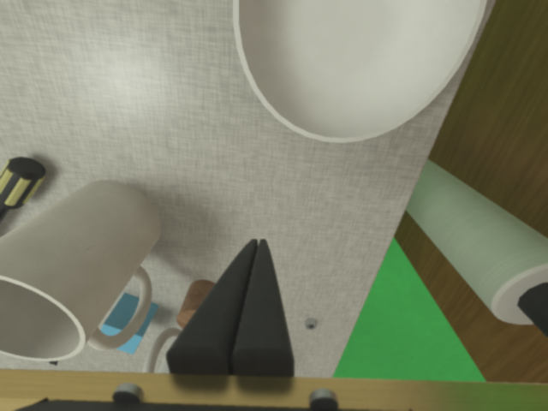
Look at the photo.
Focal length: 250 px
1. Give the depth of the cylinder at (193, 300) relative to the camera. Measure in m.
0.249
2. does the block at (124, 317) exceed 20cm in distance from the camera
yes
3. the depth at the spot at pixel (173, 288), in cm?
28.1
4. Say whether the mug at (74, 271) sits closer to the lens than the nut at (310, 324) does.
yes
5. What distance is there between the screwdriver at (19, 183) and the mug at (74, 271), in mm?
111
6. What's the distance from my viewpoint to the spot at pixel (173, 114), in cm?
18.6
